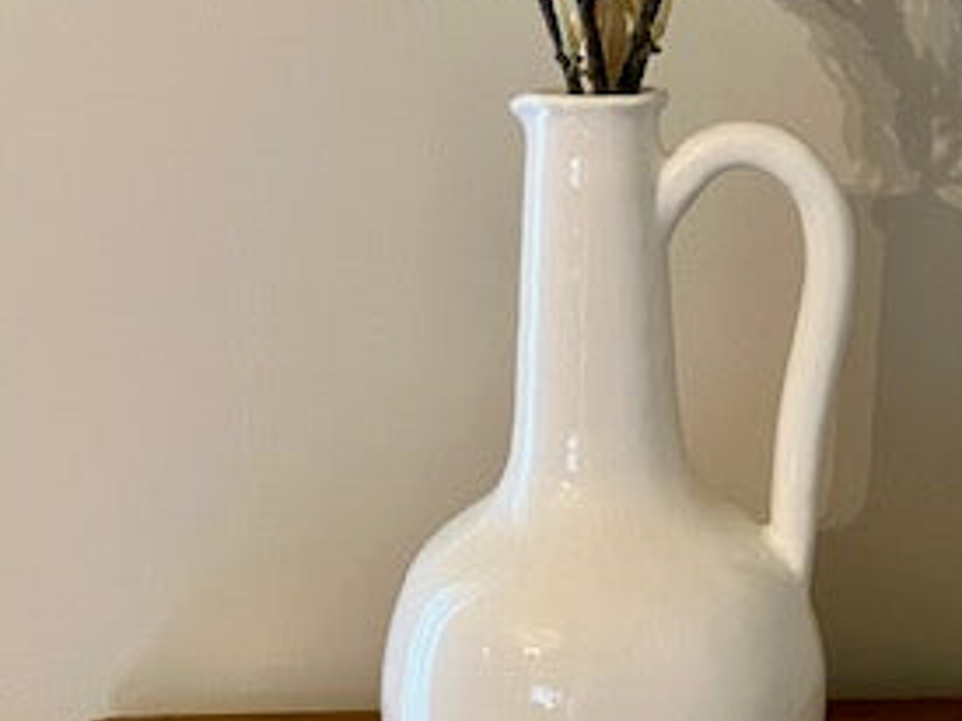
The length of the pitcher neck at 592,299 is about 138 mm.
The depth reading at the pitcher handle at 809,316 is 1025 mm.
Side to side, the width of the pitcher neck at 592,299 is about 52 mm.
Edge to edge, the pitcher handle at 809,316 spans 72 mm.
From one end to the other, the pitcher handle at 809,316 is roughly 169 mm.
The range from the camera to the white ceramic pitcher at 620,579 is 968 mm.
